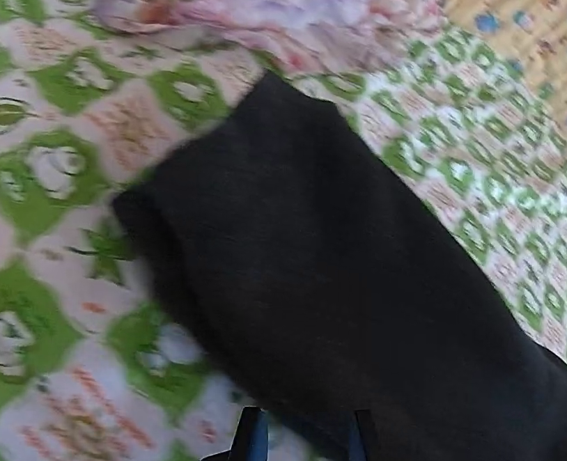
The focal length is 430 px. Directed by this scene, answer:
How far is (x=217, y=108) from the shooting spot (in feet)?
0.73

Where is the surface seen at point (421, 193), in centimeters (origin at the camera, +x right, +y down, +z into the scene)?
(10.0, -2.9, 30.4)

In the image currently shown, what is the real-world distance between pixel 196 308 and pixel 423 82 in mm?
408

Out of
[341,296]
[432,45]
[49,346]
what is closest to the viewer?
[49,346]

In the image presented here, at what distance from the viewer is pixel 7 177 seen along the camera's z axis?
5.32 inches

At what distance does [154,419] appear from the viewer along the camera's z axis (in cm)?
12.0

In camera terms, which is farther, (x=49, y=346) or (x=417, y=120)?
(x=417, y=120)

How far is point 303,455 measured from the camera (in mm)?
139

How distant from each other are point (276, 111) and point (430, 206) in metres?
0.17

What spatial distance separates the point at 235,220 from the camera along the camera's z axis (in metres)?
0.14

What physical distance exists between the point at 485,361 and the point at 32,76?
10.03 inches

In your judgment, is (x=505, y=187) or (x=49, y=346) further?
(x=505, y=187)

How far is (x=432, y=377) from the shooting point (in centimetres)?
16.7

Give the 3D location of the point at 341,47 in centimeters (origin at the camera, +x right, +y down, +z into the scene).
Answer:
(4.7, -16.1, 34.8)

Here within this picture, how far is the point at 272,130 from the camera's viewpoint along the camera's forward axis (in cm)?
16.8

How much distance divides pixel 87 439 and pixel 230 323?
59mm

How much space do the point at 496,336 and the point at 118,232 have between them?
0.18 m

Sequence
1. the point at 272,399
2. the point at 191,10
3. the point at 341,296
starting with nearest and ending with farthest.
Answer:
the point at 272,399, the point at 341,296, the point at 191,10

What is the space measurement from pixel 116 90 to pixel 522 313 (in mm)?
319

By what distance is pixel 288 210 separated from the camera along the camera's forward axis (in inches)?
6.35

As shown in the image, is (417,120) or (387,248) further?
(417,120)

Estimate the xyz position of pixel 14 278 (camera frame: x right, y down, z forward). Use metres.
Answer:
(-0.088, 0.011, 0.120)

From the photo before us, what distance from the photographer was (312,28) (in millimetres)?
341
